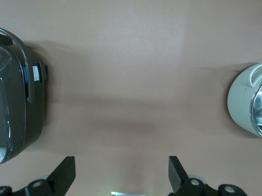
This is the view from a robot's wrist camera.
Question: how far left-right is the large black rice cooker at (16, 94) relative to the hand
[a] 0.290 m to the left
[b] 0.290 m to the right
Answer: a

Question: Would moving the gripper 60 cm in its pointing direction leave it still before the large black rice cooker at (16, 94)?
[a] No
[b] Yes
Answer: a

